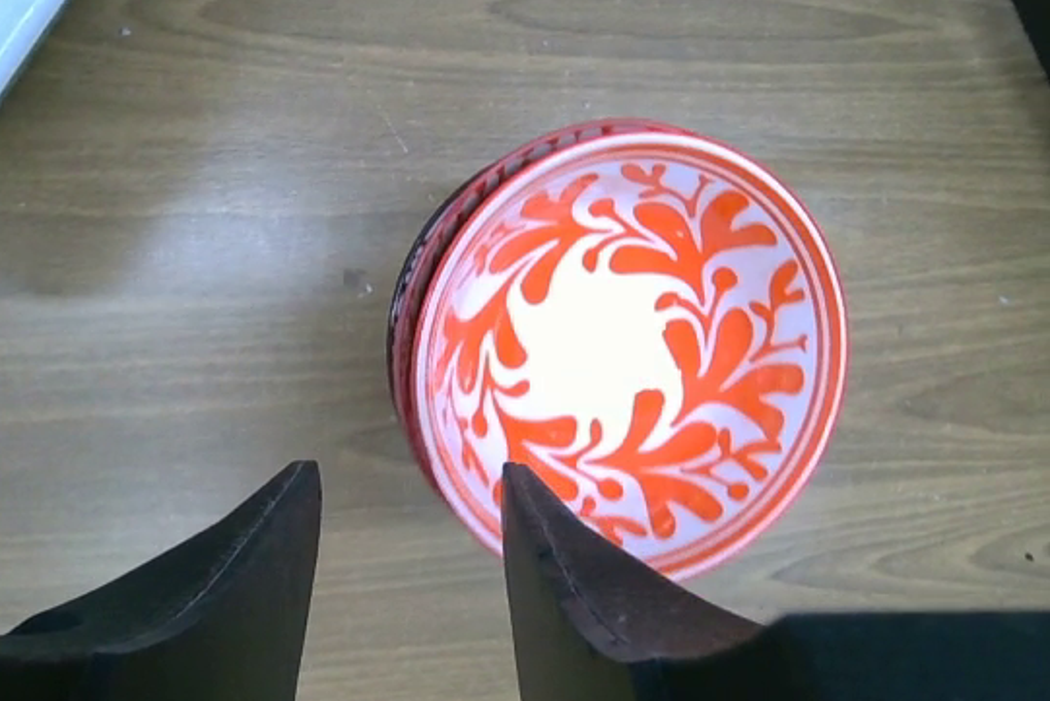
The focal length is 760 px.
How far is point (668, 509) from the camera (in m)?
0.216
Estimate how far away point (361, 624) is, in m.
0.281
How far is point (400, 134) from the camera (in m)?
0.259
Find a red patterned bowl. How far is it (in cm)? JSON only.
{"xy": [620, 319], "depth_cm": 22.9}
